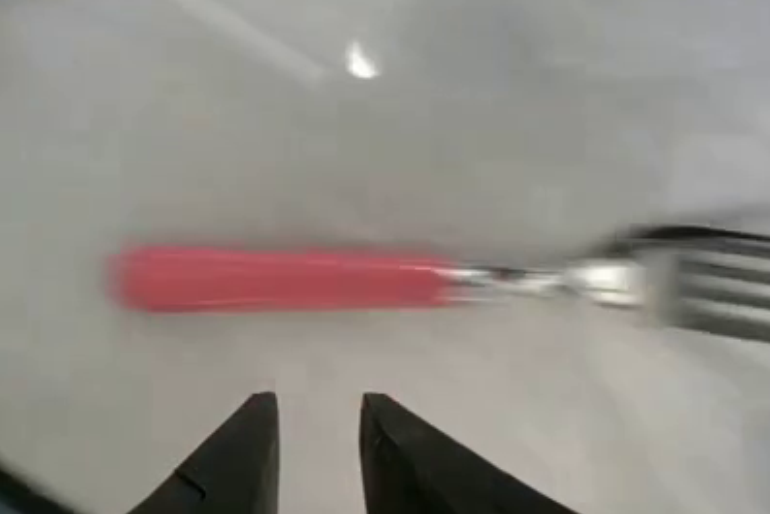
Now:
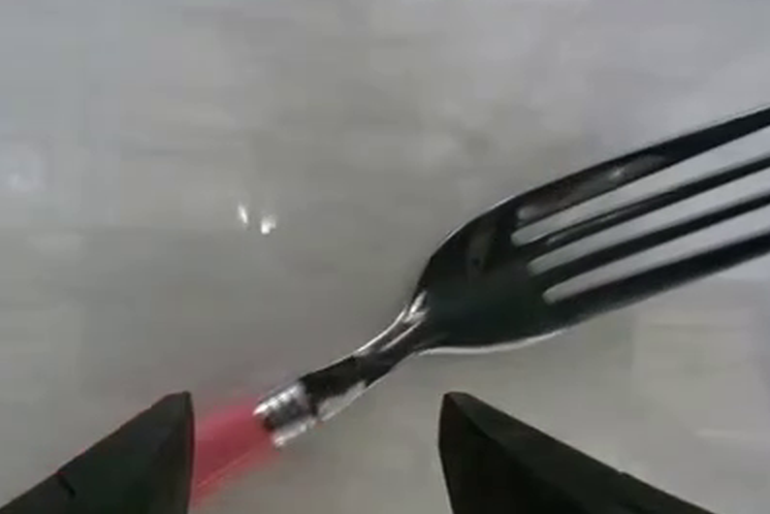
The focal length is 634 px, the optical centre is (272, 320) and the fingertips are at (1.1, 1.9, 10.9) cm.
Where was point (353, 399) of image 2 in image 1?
[527, 294]
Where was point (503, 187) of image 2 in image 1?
[695, 213]
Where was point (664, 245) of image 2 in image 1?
out of view
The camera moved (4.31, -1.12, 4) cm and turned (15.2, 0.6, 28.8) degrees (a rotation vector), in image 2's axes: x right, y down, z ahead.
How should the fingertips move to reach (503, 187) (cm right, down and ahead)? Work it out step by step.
Same point in image 1: (695, 213)
Lens distortion: small
Without the rotation = (695, 213) rotated by (-15.2, -0.6, -28.8) degrees = (607, 197)
Parallax in x = 607 - 503 = 104 px
Pixels from centre = 607 - 272 = 335 px
Depth = (focal length × move right - pixels from centre × move ahead) / parallax = (634 × 4.31 - 335 × 4) / 104 = (2732.54 - 1340) / 104 = 1392.54 / 104 = 13.4 cm
Right of the camera = (x - centre x) × depth / focal length = (503 - 272) × 13.4 / 634 = 4.9 cm
Down from the camera = (y - centre y) × depth / focal length = (187 - 320) × 13.4 / 634 = -2.8 cm
From the fingertips = (right, down, depth) - fingertips = (4.9, -2.8, 13.4) - (1.1, 1.9, 10.9) = (3.8, -4.7, 2.5) cm
Between the fingers? no
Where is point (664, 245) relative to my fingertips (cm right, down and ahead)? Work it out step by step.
Same point in image 1: out of view, so can't triangulate
Estimated depth ≈ 12.5 cm
Right of the camera = (x - centre x) × depth / focal length = (664 - 272) × 12.5 / 634 = 7.7 cm
Down from the camera = (y - centre y) × depth / focal length = (245 - 320) × 12.5 / 634 = -1.5 cm
From the fingertips = (right, down, depth) - fingertips = (7.7, -1.5, 12.5) - (1.1, 1.9, 10.9) = (6.6, -3.4, 1.6) cm
Between the fingers? no
